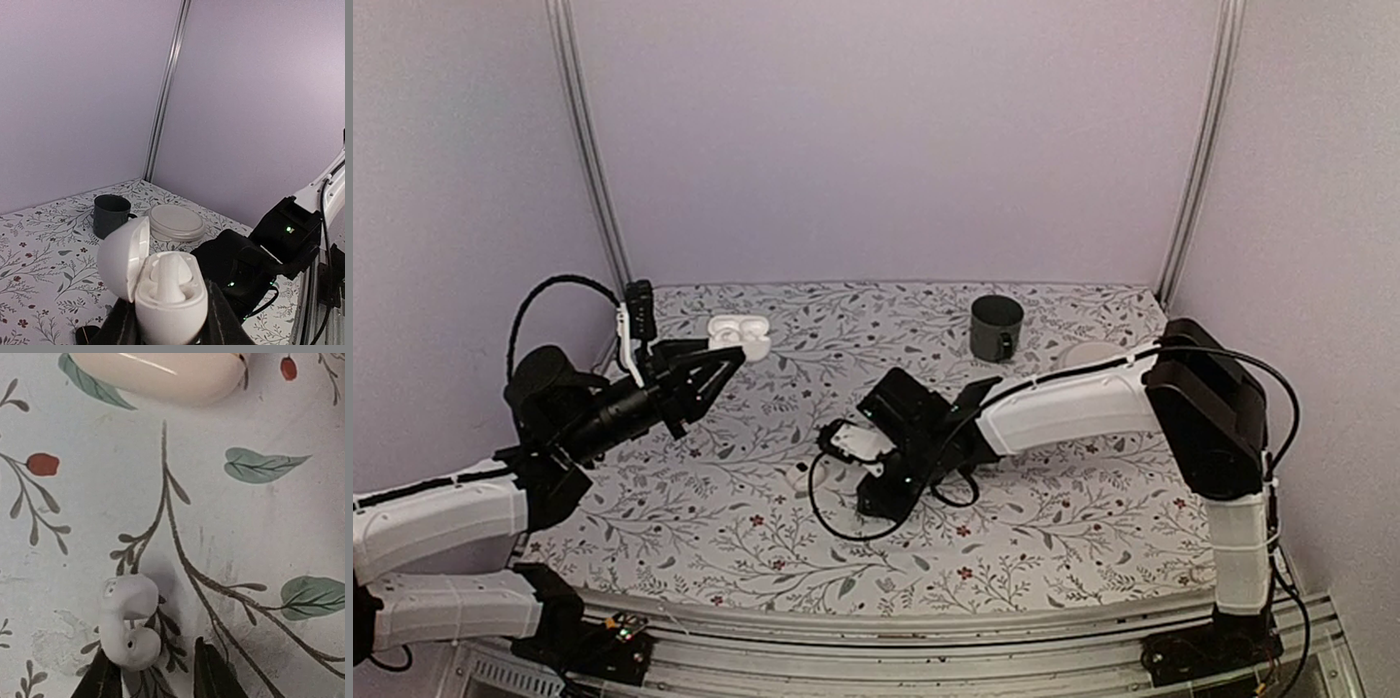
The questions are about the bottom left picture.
1. Up or down from the gripper's aim in the wrist cam: how far to the loose white earbud @ (x=132, y=596)? (Unit: m)
0.022 metres up
2. Need the left-right offset of the loose white earbud @ (x=132, y=596) wrt the fingertips. (Unit: m)
0.006 metres to the left
3. If the hand keeps moving straight where it points, how far until the fingertips are level with the loose white earbud @ (x=132, y=596)? (Unit: m)
about 0.005 metres
